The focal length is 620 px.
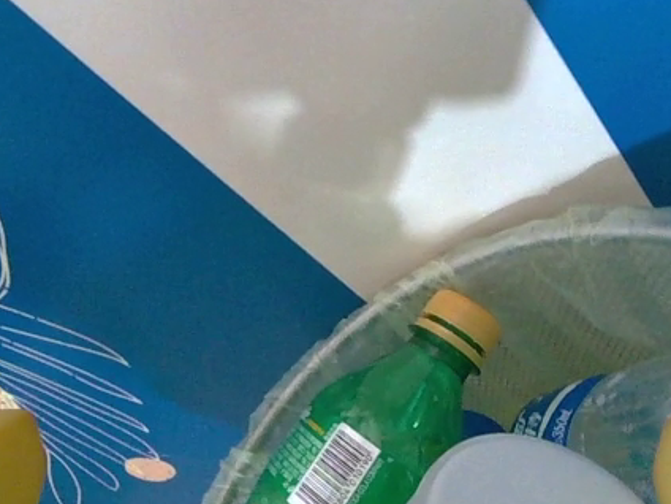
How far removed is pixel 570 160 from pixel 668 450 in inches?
5.73

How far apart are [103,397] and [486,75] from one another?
0.915 feet

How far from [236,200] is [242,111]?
0.04 metres

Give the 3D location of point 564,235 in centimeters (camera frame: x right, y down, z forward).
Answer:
(8.1, -0.6, 22.0)

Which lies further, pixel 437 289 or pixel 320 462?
pixel 437 289

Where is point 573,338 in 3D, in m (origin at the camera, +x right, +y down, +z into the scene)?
(0.095, 0.034, 0.249)

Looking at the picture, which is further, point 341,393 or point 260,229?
point 260,229

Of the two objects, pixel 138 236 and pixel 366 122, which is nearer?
pixel 366 122

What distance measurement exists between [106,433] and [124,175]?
0.22 meters

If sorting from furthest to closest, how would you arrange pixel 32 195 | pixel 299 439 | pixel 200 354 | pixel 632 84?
1. pixel 200 354
2. pixel 32 195
3. pixel 299 439
4. pixel 632 84

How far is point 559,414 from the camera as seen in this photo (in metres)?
0.23

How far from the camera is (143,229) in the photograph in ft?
0.84

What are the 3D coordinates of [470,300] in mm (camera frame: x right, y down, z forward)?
(52, 18, 239)

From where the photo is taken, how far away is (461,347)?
0.766ft

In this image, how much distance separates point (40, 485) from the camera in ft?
0.32

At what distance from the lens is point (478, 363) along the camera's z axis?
0.777 feet

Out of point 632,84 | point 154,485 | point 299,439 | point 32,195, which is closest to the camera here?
point 632,84

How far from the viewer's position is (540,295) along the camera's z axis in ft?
0.78

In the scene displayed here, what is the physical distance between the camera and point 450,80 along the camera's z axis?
198 millimetres

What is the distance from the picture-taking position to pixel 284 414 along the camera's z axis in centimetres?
26.5

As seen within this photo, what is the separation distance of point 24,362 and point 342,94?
240mm

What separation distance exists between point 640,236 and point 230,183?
0.474ft

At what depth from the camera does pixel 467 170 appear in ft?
0.74
